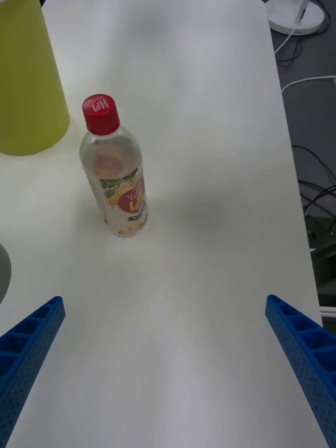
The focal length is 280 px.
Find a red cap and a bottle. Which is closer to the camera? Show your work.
Red cap: pixel (99, 114), depth: about 24.2 cm
Bottle: pixel (113, 165), depth: about 28.1 cm
Depths: 24.2 < 28.1
Answer: red cap
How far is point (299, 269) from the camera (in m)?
0.390
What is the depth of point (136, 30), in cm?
68.4
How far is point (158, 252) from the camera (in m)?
0.404
